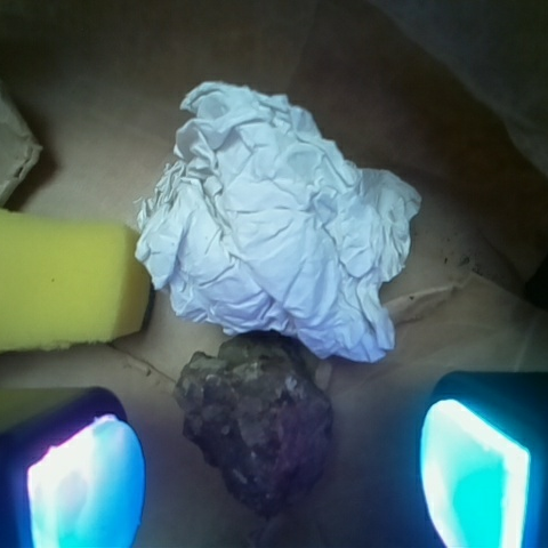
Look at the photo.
the rock_width: 2.8 centimeters.
the rock camera depth: 7.1 centimeters.
